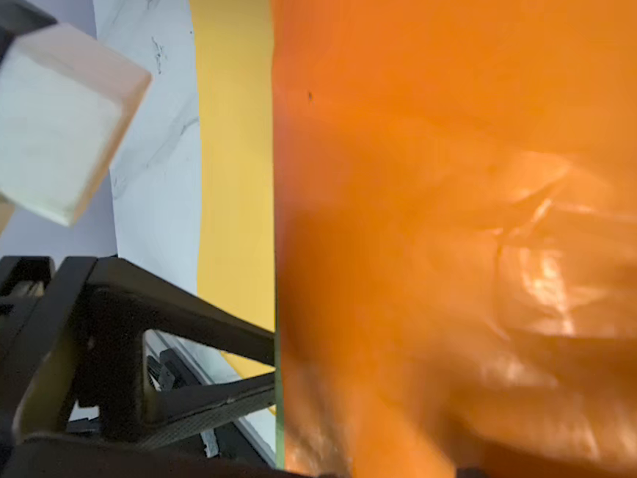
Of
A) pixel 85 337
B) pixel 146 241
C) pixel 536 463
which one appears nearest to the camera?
pixel 536 463

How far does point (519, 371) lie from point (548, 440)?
0.013m

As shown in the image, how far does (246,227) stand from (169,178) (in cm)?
13.6

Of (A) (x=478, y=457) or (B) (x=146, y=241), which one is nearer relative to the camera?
(A) (x=478, y=457)

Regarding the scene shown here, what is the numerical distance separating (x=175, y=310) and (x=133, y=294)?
0.044 ft

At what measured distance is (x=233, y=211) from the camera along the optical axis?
0.351 metres

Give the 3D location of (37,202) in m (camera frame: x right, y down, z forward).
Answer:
(-0.052, -0.007, 0.103)

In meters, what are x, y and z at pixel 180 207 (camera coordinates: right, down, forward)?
(-0.111, -0.026, 0.435)

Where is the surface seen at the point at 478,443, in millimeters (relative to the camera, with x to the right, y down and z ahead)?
(33, 38, 97)

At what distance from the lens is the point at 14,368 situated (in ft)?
0.442

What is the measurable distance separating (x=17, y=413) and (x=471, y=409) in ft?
0.328

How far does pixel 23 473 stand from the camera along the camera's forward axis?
0.110 m

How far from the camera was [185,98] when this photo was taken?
38.5 cm

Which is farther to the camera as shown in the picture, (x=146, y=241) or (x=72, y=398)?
(x=146, y=241)

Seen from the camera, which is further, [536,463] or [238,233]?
[238,233]

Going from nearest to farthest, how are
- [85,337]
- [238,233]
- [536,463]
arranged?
1. [536,463]
2. [85,337]
3. [238,233]

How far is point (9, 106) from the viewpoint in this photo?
0.317 feet

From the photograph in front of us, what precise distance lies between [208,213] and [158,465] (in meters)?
0.274

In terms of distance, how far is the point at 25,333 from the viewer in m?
0.145

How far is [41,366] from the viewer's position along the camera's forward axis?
136 mm

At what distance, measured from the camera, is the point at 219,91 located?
1.105 ft

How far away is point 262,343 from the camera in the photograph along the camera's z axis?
0.583 ft
